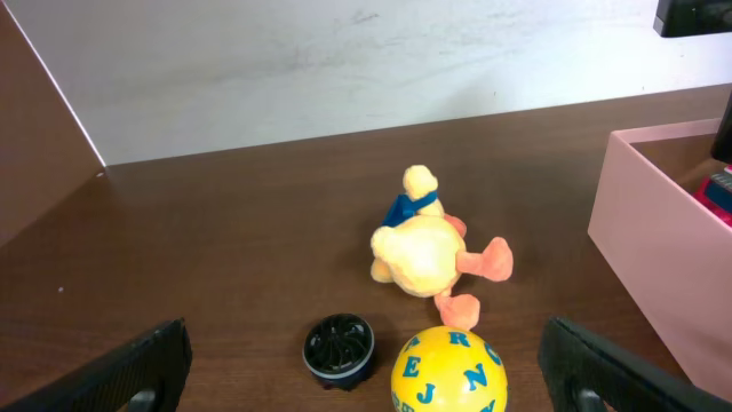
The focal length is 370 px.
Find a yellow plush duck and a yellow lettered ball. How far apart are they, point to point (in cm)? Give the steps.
Yellow plush duck: pixel (423, 259), depth ≈ 28.5 cm
Yellow lettered ball: pixel (448, 373), depth ≈ 20.6 cm
Gap in the image plane ≈ 5.3 cm
Depth gap = 28.5 - 20.6 = 7.9 cm
Total distance = √(gap in the image plane² + depth gap²) = √(5.3² + 7.9²) = 9.5 cm
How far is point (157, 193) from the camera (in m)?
0.56
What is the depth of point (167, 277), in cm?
39.1
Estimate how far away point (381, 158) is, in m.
0.54
